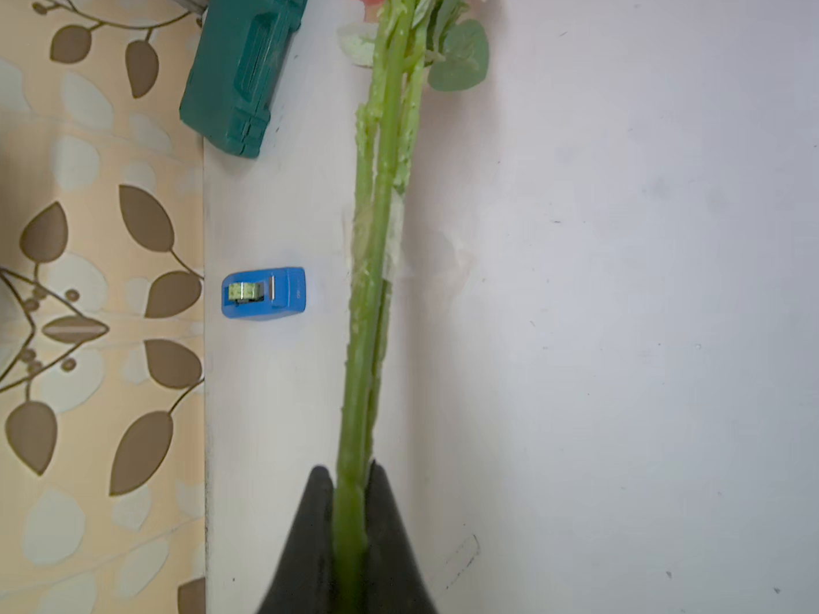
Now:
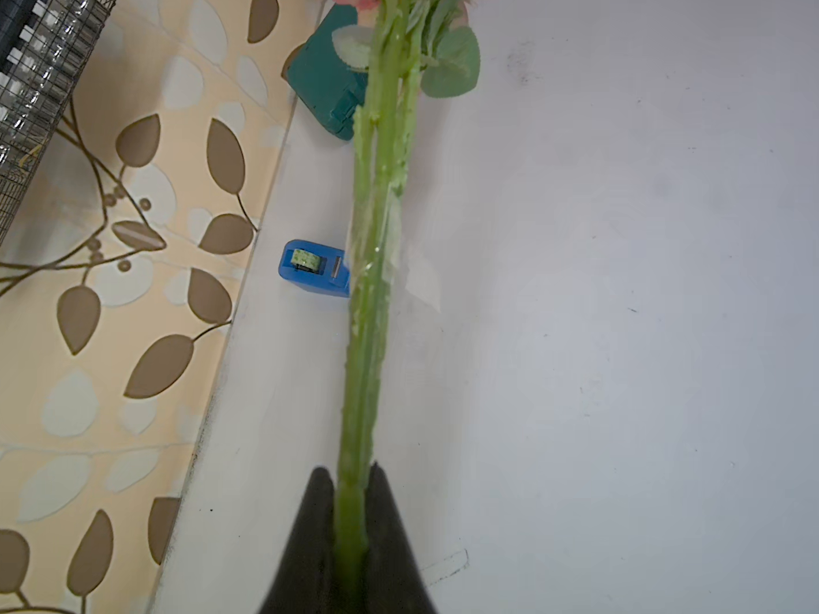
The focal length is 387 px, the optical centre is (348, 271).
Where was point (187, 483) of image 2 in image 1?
[206, 560]
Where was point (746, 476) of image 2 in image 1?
[717, 358]
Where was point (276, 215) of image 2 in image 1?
[212, 256]
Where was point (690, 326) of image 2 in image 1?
[615, 219]
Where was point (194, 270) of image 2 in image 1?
[147, 342]
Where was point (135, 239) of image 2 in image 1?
[72, 333]
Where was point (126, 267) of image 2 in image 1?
[71, 365]
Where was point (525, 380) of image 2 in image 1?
[479, 336]
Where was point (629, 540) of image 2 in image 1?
[625, 470]
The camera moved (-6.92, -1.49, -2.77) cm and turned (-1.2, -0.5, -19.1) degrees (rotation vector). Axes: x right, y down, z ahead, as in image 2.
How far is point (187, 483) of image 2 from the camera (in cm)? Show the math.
In image 1: (206, 560)
Lens distortion: small, but non-square pixels can throw off triangulation
Estimated depth ≈ 61.7 cm
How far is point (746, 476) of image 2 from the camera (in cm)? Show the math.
In image 1: (717, 358)
Lens distortion: small, but non-square pixels can throw off triangulation
Estimated depth ≈ 24.6 cm
